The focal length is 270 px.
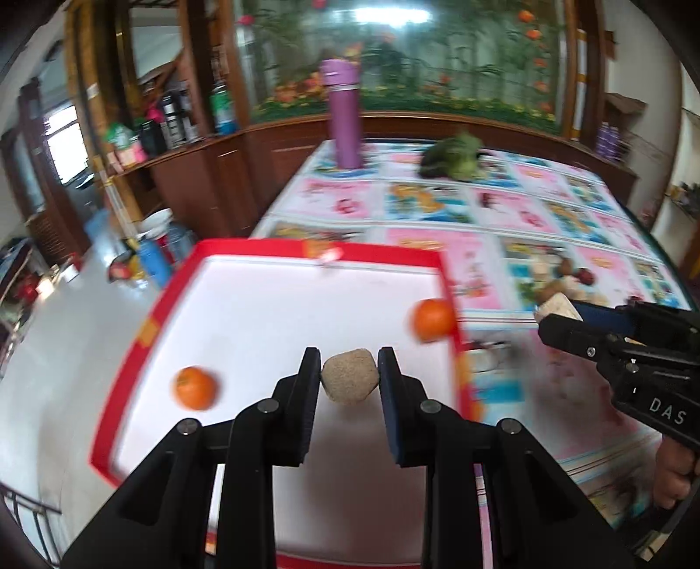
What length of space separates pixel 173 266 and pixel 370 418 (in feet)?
5.653

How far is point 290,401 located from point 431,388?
0.130 metres

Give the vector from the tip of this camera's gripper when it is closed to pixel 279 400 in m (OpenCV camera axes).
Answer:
(-0.022, 0.002, -0.048)

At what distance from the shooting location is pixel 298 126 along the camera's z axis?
1133 millimetres

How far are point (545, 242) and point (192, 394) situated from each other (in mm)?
428

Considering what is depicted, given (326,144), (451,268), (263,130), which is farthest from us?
(263,130)

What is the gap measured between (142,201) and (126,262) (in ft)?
1.625

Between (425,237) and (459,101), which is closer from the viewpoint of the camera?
(425,237)

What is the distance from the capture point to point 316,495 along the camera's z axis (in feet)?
0.417

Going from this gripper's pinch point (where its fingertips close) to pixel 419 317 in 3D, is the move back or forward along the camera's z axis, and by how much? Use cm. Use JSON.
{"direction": "forward", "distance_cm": 6.5}

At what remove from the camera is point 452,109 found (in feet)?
3.432

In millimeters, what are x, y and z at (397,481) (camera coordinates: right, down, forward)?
(31, 118, 132)

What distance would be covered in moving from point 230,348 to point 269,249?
0.113m

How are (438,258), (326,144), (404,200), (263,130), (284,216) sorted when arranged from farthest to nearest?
1. (263,130)
2. (326,144)
3. (404,200)
4. (284,216)
5. (438,258)

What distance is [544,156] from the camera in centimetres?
103.6

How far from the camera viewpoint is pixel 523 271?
0.260 meters

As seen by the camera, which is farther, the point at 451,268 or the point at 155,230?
the point at 155,230

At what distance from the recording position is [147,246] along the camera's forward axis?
1216mm

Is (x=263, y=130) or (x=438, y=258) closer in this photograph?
(x=438, y=258)

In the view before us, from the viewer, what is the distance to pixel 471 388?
0.151 metres

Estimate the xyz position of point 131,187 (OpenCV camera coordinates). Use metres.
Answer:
(-1.499, -0.703, 1.328)

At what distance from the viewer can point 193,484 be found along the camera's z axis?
4.7 centimetres

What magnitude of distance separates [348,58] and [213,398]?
1.381m

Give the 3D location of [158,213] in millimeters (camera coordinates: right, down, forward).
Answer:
(-1285, -508, 1452)

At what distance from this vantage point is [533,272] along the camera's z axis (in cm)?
24.5

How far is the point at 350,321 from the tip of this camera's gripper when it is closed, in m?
0.093

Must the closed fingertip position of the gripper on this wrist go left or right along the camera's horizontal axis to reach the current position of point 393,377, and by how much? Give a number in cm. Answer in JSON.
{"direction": "right", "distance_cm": 1.8}
